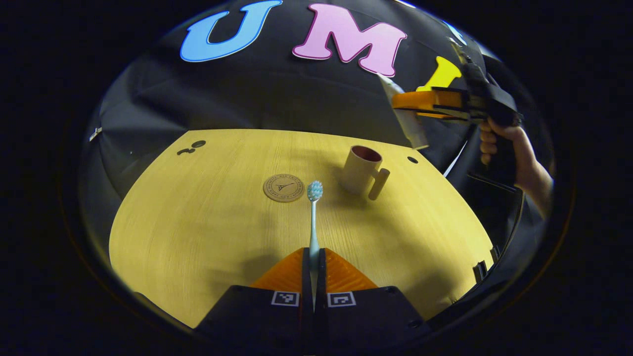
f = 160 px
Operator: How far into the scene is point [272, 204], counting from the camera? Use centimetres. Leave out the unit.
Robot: 29.6
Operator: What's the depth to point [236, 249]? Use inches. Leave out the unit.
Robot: 8.1
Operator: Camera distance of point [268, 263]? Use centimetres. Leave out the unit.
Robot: 20.1
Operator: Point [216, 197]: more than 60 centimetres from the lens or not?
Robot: No
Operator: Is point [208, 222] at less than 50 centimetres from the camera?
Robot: Yes
